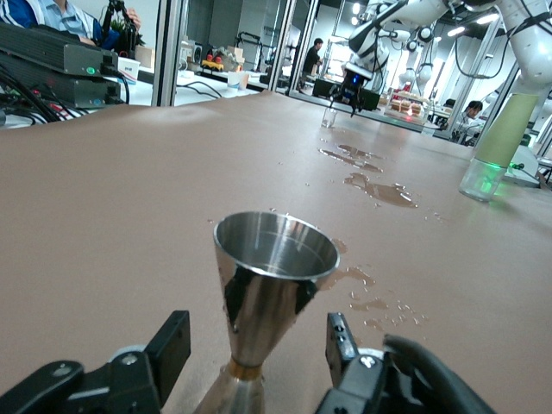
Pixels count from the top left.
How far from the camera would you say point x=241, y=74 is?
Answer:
68.7 inches.
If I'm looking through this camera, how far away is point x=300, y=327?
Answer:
10.1 inches.
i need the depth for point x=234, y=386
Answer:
5.8 inches.
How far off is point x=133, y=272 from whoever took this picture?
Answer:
10.5 inches.
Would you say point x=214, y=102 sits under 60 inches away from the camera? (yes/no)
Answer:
Yes.
